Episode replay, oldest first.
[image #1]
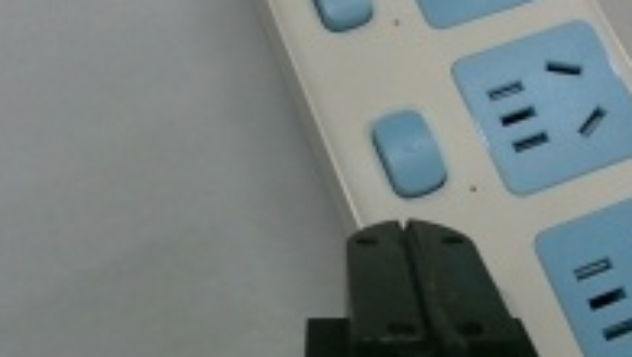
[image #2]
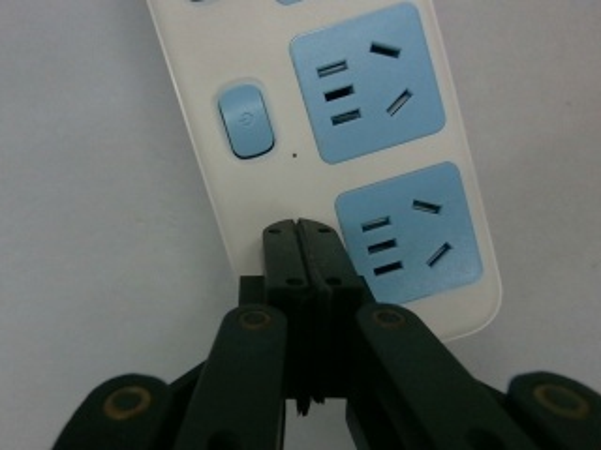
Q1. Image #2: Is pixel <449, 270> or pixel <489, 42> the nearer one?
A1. Pixel <449, 270>.

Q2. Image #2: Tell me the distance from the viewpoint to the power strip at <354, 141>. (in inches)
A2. Around 4.2 in.

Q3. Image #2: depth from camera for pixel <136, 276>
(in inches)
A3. Around 5.3 in.

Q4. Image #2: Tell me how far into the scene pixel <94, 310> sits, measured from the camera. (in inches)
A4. Around 5.3 in.

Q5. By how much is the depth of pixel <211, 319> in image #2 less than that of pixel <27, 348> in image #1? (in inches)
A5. 1.0 in.

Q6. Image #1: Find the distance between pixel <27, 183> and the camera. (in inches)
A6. Around 7.0 in.

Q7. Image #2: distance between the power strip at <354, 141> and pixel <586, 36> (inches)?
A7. Around 3.8 in.

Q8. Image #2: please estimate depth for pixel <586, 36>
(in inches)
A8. Around 5.6 in.

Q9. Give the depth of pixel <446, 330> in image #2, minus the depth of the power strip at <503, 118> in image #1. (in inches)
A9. -1.2 in.

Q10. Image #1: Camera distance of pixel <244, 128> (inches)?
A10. Around 7.1 in.

